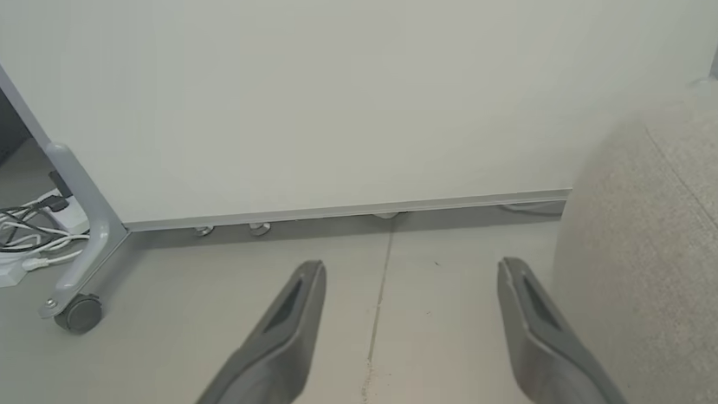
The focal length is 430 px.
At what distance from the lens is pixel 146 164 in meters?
0.723

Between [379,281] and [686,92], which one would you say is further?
[379,281]

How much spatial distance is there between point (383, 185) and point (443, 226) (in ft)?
0.477

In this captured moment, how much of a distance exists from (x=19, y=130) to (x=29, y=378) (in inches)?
47.85

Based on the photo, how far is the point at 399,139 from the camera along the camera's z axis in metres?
0.639

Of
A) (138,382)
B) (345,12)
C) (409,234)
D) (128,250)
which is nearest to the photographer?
(345,12)

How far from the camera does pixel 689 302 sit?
0.188 m

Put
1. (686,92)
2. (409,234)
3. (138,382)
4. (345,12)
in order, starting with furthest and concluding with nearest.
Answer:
(409,234) → (138,382) → (345,12) → (686,92)

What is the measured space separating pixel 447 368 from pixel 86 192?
2.152ft

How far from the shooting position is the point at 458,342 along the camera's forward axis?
54.9 centimetres

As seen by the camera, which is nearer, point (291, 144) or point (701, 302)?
point (701, 302)

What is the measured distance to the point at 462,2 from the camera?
52.1 centimetres

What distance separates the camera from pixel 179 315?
2.312 ft

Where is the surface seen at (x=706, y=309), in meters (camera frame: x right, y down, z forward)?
(0.162, 0.049, 0.178)

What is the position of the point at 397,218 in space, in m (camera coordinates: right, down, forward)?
(0.072, 0.031, 0.802)

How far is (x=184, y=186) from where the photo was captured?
74.2cm

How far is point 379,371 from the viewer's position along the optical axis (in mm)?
540

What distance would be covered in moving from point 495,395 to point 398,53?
445mm

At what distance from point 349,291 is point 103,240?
17.26 inches

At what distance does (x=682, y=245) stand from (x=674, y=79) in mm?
451

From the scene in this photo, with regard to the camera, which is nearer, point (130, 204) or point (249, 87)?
point (249, 87)

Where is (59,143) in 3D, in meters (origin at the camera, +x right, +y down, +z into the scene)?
(-0.465, -0.089, 0.721)

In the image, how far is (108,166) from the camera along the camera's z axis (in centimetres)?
73.6
